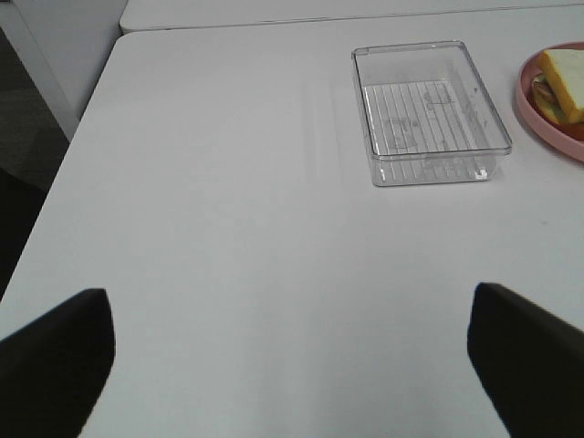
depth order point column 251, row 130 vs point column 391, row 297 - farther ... point column 251, row 130
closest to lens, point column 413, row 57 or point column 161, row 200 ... point column 161, row 200
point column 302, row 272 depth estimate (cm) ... 41
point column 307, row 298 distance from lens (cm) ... 39
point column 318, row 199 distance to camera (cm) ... 46
